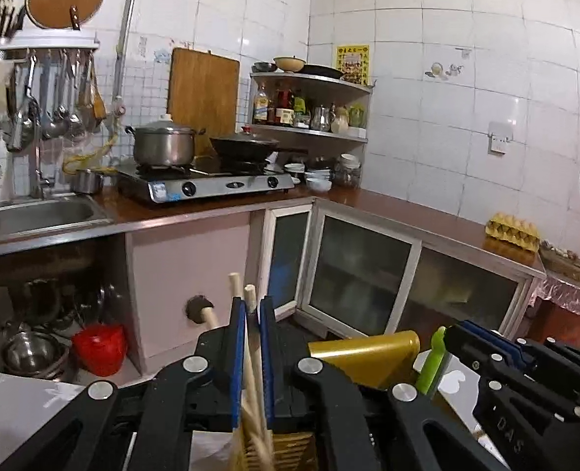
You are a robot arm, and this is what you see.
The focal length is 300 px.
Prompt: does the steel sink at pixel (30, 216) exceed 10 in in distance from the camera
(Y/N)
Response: Y

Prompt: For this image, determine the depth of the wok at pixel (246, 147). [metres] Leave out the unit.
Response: 1.262

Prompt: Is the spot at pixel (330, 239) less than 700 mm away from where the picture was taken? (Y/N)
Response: N

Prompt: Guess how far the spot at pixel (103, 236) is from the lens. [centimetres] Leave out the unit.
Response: 84.9

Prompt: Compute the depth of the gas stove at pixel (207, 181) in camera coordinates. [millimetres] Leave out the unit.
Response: 1041

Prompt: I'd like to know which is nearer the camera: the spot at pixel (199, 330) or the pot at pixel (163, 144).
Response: pot at pixel (163, 144)

